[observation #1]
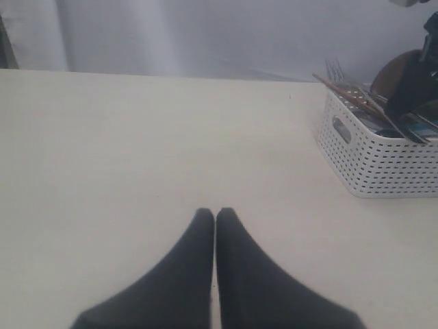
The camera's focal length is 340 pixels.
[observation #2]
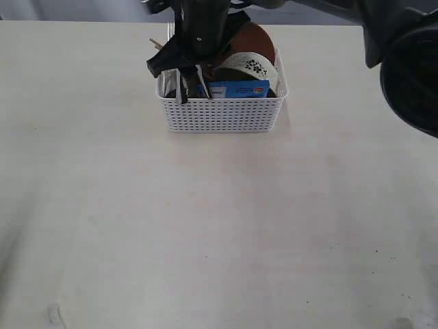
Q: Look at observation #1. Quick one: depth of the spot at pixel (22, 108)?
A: 52.7 cm
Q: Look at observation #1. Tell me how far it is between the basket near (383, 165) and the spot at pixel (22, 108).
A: 51.6 cm
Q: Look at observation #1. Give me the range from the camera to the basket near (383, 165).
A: 37.5 cm
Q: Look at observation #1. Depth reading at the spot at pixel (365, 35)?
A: 68.8 cm
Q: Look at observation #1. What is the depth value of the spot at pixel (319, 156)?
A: 48.2 cm
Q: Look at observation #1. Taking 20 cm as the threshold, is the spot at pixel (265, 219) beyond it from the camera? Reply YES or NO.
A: YES
